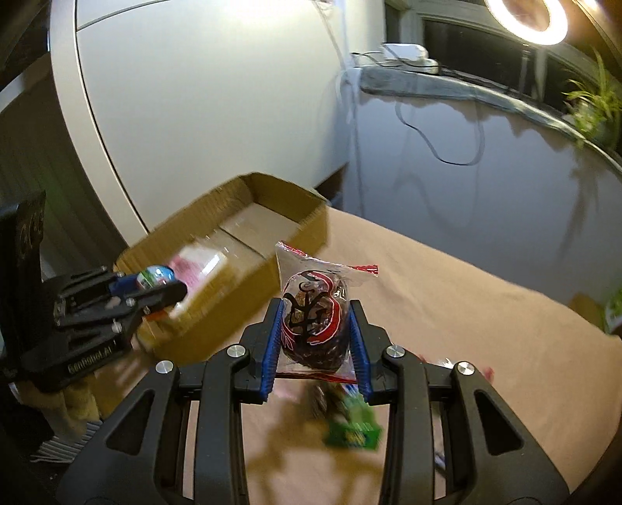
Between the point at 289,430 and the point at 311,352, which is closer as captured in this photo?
the point at 311,352

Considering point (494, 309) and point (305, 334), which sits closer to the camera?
point (305, 334)

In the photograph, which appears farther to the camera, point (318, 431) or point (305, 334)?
point (318, 431)

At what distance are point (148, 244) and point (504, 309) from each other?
0.467 meters

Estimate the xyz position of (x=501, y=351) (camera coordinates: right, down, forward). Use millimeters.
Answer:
(206, 115, 181)

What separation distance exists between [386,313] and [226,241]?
0.773 feet

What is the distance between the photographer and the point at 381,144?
651mm

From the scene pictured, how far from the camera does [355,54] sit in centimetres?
52.2

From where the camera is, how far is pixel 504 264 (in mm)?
599

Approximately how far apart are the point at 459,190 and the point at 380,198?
0.278 meters

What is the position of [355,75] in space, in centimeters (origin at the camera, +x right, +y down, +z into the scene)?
(12.2, -47.8, 54.3)

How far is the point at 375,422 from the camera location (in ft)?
0.508

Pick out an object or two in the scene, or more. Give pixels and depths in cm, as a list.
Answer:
- green candy [352, 433]: 15.0 cm
- box [233, 202]: 36.4 cm

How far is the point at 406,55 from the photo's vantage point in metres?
0.435

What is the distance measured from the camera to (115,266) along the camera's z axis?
23.5 centimetres

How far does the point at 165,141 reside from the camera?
0.926 ft

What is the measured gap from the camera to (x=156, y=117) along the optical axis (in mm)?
252

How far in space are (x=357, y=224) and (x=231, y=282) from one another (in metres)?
0.190
